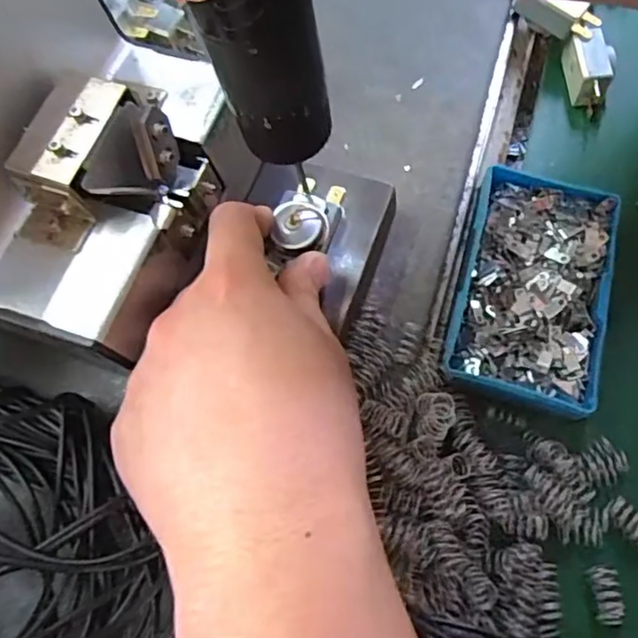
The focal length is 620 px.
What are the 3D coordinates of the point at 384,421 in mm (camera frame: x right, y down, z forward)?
(28, 42, 264)

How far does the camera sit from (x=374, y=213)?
283 millimetres

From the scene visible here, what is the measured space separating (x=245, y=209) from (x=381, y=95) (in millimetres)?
131

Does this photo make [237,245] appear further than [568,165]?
No

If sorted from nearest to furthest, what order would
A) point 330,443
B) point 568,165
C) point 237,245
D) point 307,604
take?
1. point 307,604
2. point 330,443
3. point 237,245
4. point 568,165

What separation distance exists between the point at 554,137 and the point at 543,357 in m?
0.14

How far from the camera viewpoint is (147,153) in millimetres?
232

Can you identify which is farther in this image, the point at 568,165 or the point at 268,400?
the point at 568,165

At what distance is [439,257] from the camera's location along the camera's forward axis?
0.30 meters

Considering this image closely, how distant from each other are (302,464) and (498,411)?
158mm

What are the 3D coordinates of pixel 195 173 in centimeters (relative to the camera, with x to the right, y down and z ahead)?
(-5.0, -5.9, 24.6)

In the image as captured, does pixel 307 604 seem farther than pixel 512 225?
No

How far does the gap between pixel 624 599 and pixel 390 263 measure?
17.5 centimetres

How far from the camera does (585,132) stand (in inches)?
13.43

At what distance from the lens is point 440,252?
0.979 ft

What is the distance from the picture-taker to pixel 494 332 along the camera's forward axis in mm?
304

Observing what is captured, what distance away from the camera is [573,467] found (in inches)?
11.26

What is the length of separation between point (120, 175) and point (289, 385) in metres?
0.11

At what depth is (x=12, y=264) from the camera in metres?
0.23

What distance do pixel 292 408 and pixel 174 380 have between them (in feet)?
0.14

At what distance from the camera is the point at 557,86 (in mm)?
358

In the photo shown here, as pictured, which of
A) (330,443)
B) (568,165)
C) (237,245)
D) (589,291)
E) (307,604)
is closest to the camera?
(307,604)

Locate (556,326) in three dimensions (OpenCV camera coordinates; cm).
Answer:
(11.7, 0.3, 29.9)
